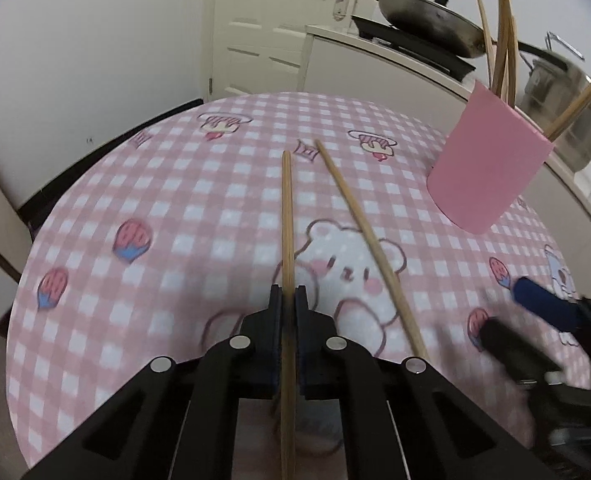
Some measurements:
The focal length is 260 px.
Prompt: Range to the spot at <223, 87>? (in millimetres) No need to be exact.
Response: 1268 millimetres.

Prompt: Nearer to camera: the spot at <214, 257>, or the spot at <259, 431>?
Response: The spot at <259, 431>.

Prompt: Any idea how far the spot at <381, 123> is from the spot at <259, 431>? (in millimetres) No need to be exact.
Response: 306 millimetres.

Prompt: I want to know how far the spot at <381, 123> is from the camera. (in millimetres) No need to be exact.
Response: 267 millimetres.

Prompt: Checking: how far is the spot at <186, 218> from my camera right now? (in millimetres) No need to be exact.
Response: 146 millimetres.

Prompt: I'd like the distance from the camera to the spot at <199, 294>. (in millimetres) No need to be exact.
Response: 121 millimetres.

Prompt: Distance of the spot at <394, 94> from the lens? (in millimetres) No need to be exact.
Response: 404 millimetres.

